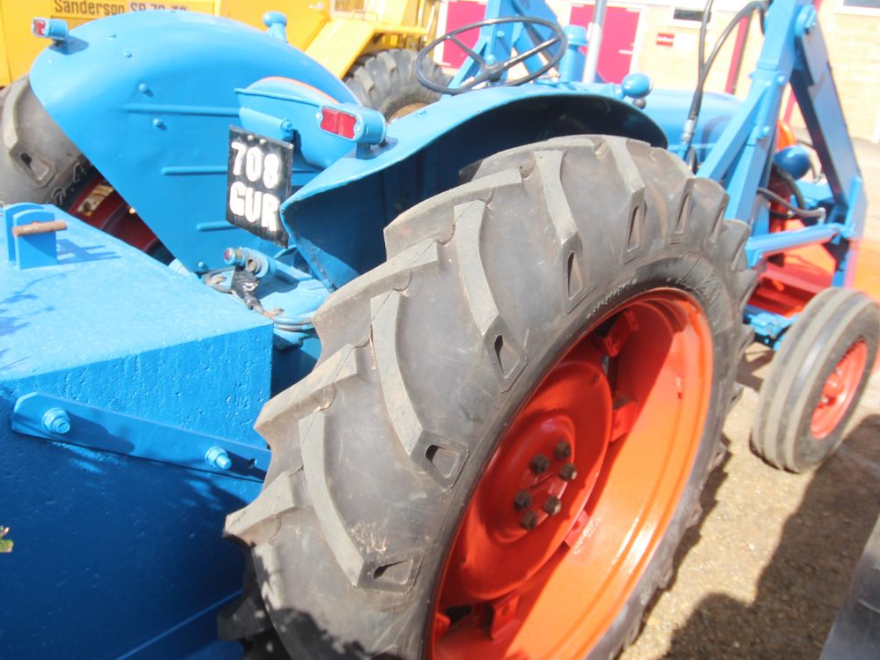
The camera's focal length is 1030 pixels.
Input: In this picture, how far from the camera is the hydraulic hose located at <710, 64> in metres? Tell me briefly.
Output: It's 2.98 m away.
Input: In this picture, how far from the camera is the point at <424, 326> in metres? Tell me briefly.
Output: It's 1.72 m away.
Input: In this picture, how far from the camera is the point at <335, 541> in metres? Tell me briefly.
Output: It's 1.66 m away.
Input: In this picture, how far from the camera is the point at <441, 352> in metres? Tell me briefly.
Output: It's 1.72 m away.
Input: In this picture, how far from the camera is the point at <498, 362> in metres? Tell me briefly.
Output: It's 1.75 m away.
